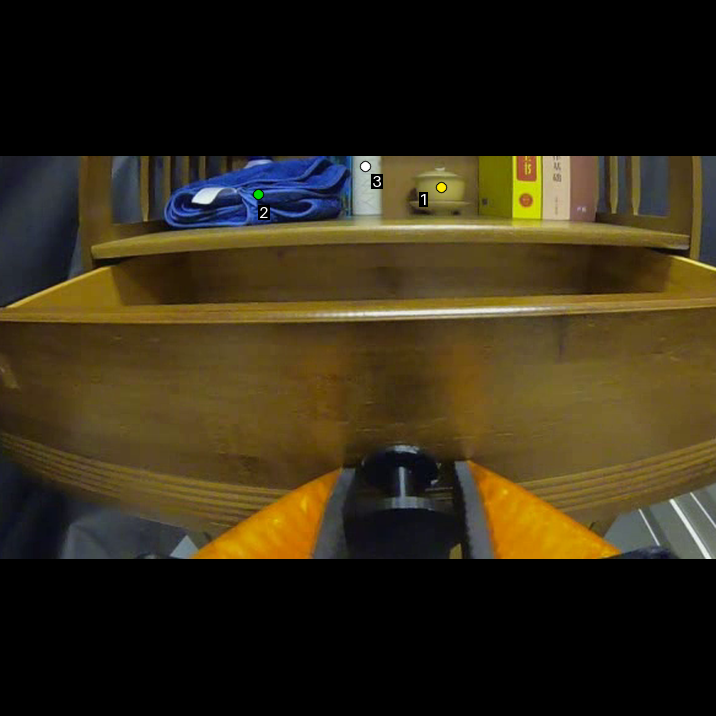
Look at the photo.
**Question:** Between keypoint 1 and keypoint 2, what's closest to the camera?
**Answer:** Keypoint 2

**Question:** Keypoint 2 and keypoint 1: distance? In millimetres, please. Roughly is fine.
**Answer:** 274mm

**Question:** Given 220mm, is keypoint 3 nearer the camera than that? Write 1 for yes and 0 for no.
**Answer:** 0

